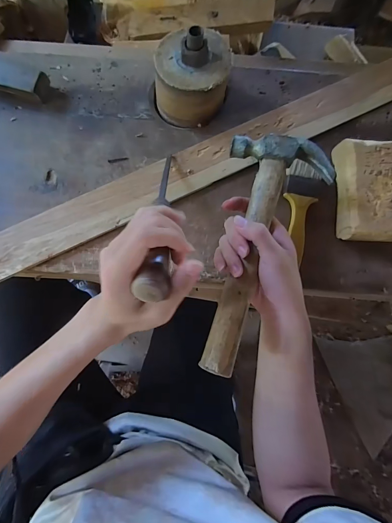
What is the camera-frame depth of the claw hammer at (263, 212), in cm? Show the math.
Edges: (266, 135), (231, 375)
Actual size across the line of sight ≈ 27.2 cm
Apparent size = √((266 − 231)² + (375 − 135)²) = 243 px
Focal length ≈ 280 px
Distance from the camera = focal length × actual size ÷ apparent size = 280 × 27.2 ÷ 243 = 31.3 cm
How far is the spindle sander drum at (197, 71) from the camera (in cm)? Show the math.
Edges: (193, 25), (193, 127)
Actual size across the line of sight ≈ 14.0 cm
Apparent size = 127 − 25 = 102 px
Distance from the camera = focal length × actual size ÷ apparent size = 280 × 14.0 ÷ 102 = 38.4 cm
